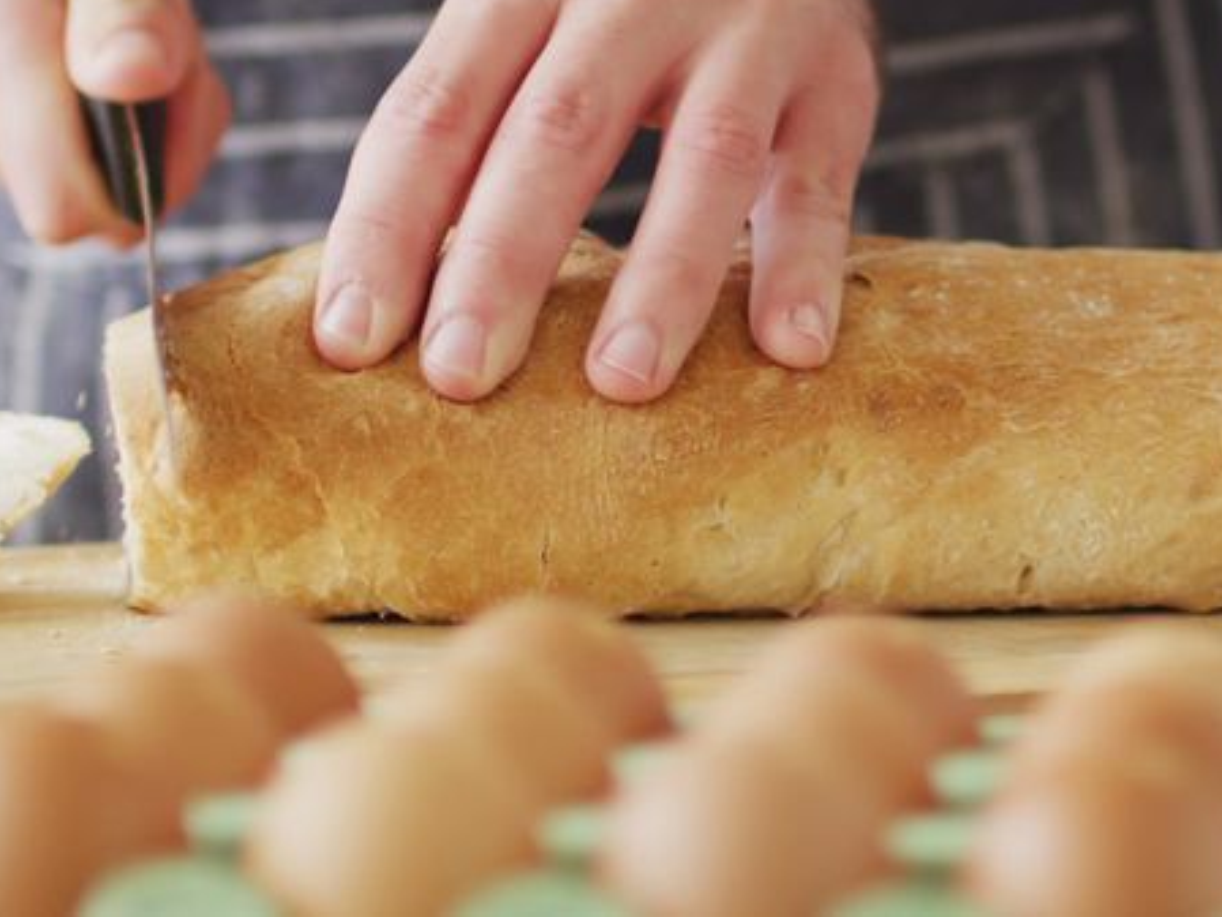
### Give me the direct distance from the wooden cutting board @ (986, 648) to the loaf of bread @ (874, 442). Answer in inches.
2.3 inches

